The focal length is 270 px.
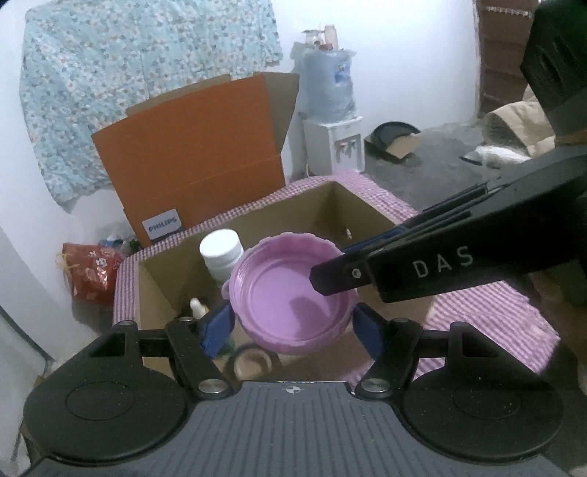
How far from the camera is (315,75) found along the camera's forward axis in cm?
119.1

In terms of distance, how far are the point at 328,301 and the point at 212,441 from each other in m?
0.105

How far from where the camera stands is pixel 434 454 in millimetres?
37

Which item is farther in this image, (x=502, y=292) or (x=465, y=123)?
(x=465, y=123)

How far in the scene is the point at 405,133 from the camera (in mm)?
1663

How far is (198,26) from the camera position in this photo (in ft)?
2.994

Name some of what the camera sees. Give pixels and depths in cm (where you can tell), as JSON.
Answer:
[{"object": "purple checked cloth", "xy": [495, 305], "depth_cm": 29.6}, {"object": "red bag", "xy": [91, 272], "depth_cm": 78.2}, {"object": "water dispenser", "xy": [330, 109]}, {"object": "small dropper bottle", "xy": [198, 306], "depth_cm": 26.9}, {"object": "open cardboard box", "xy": [367, 220], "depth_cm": 33.8}, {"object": "purple plastic lid", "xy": [290, 294], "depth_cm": 14.8}]

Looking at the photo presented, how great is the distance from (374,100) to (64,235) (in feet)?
6.369

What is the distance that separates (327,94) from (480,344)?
1387 mm

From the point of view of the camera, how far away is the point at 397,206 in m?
0.544

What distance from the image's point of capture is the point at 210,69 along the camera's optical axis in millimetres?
1066

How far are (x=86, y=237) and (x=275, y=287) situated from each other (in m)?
1.444

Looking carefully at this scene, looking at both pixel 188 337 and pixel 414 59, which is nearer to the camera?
pixel 188 337

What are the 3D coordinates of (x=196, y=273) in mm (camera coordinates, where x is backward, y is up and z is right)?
(-354, -42, -134)

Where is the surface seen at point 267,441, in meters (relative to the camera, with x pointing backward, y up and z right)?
(-0.045, -0.040, -0.006)

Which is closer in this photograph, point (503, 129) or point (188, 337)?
point (188, 337)

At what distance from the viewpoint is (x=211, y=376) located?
6.5cm

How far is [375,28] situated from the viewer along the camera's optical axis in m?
1.298
